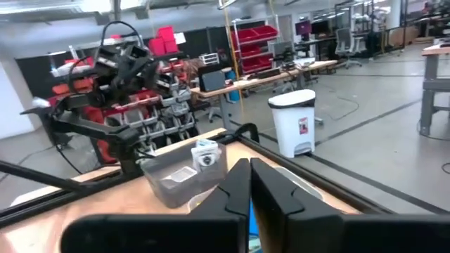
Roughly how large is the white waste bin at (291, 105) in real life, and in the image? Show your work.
Real size ~ 61.2 cm
Edges: (290, 93), (304, 151)
Size in the image = sqrt((304 - 290)**2 + (151 - 93)**2) = 60 px
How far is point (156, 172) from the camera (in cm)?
68.6
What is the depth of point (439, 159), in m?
1.831
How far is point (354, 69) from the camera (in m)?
5.350
